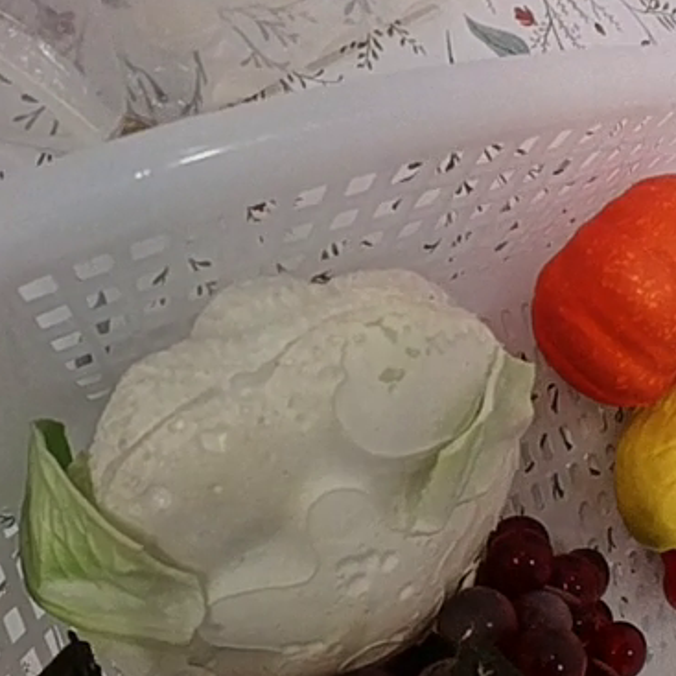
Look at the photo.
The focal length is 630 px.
1. Does a leftward nudge carry the orange pumpkin away from the centre or toward the centre of the image?
toward the centre
2. With pixel columns counted from the left edge, is the orange pumpkin's column minus the centre column negative or positive?
positive
